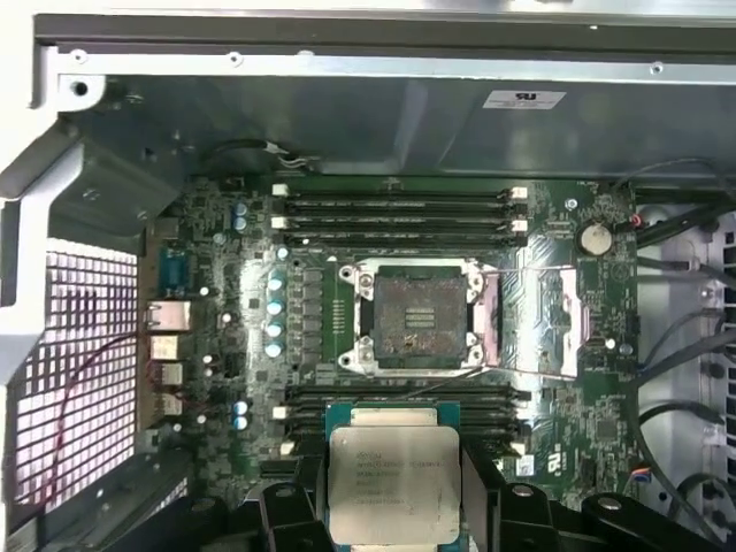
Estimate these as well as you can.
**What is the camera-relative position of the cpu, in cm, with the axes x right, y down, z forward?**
0.9, 6.6, 14.9

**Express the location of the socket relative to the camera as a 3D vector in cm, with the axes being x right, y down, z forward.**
3.2, 2.2, 29.2

